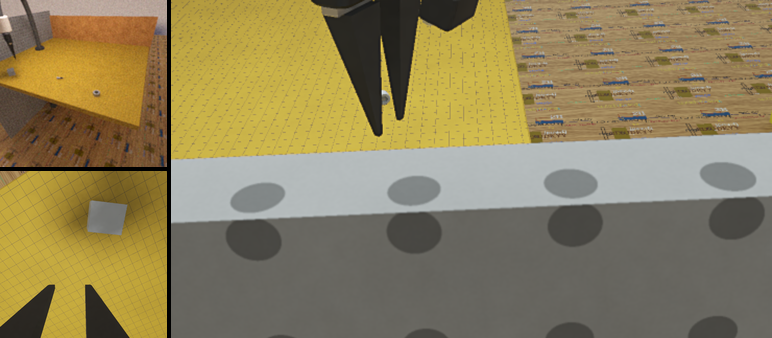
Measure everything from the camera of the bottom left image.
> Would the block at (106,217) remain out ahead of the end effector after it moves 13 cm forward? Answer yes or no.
no
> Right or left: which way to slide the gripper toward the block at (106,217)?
right
